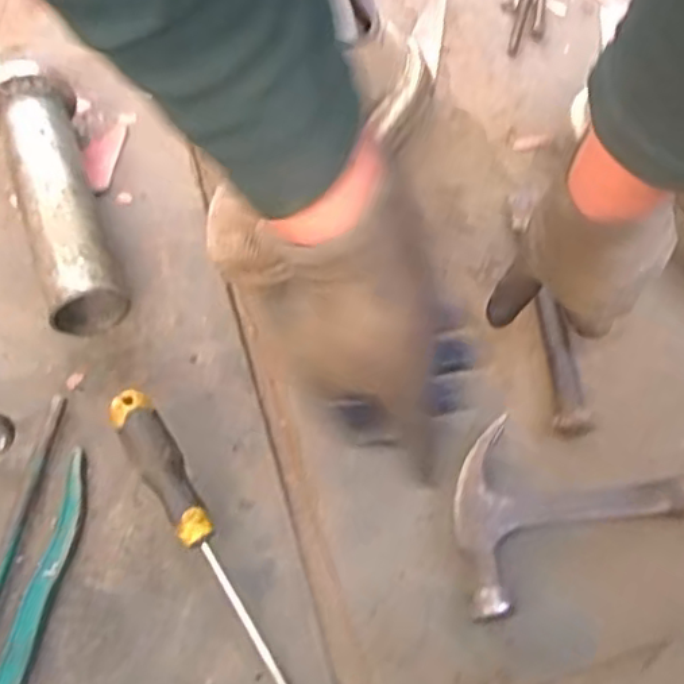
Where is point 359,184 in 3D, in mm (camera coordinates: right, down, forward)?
(8, -68, 331)

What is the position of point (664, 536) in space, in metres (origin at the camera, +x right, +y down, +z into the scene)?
(0.219, 0.131, 0.525)

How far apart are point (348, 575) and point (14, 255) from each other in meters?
0.400

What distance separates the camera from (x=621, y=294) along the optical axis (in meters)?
0.502

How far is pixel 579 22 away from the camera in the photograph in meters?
0.751

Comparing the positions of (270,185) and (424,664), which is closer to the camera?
(270,185)

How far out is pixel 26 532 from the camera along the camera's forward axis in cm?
57.6

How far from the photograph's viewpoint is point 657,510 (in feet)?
1.725

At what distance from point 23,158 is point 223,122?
0.421m

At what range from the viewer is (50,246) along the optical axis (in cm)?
61.6

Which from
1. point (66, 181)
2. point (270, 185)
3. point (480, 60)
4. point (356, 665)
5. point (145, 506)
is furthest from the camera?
point (480, 60)

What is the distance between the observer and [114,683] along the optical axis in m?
0.536

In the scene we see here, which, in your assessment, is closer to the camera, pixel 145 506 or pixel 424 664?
pixel 424 664

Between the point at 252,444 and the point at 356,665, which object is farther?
the point at 252,444

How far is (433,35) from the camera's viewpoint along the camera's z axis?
0.760m

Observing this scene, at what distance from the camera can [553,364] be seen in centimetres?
58.4

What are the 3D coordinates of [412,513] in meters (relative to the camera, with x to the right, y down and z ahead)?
(0.050, 0.119, 0.555)

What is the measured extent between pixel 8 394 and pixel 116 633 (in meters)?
0.205

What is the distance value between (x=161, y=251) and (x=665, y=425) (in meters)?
0.435

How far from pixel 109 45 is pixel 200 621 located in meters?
0.395

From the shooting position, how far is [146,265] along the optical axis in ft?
2.209

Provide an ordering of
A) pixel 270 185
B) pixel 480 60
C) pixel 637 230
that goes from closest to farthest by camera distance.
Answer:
pixel 270 185, pixel 637 230, pixel 480 60

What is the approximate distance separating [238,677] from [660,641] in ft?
0.902
